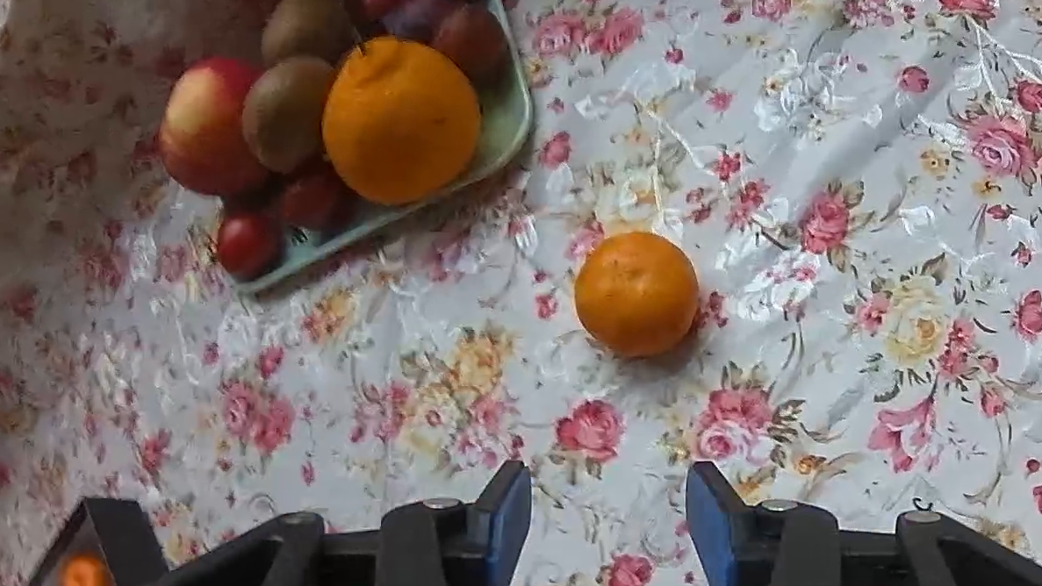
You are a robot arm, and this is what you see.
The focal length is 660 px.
Question: If you reflected this image in a mirror held along its side edge, would the reflection show the big orange near column 400, row 131 to the left or right of the loose mandarin near column 635, row 294?
A) right
B) left
Answer: A

Question: If the items were numbered upward starting from the bottom of the picture, which of the big orange near column 400, row 131 or the loose mandarin near column 635, row 294 gets the larger number?
A) the loose mandarin
B) the big orange
Answer: B

Question: If detections are sorted by top-left-origin y in descending order, which comes first, the big orange near column 400, row 131 or the loose mandarin near column 635, row 294?
A) the big orange
B) the loose mandarin
Answer: B

Question: To separate the big orange near column 400, row 131 from the loose mandarin near column 635, row 294 by inserting the gripper between them, on which side of the big orange near column 400, row 131 does it enter in the image, right or left?
A) right
B) left
Answer: A

